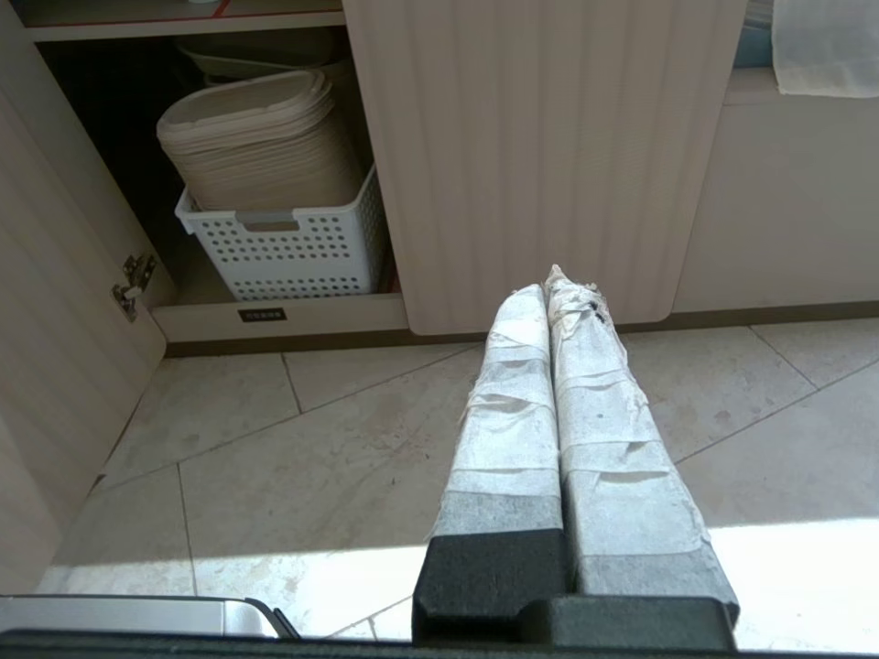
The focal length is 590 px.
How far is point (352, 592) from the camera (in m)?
0.72
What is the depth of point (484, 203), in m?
0.76
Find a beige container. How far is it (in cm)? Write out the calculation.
Pixel: (254, 138)
Edges: (175, 165), (346, 132)
Size in pixels = √((346 − 175)² + (165 − 132)²) = 174 px
Real size ≈ 22.9 cm
Depth = focal length × real size ÷ size in pixels = 590 × 22.9 ÷ 174 = 77.6 cm
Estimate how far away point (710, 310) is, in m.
0.95
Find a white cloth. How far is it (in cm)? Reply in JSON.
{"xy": [860, 48], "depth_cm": 66.6}
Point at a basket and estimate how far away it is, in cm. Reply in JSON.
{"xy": [302, 253], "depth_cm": 84.9}
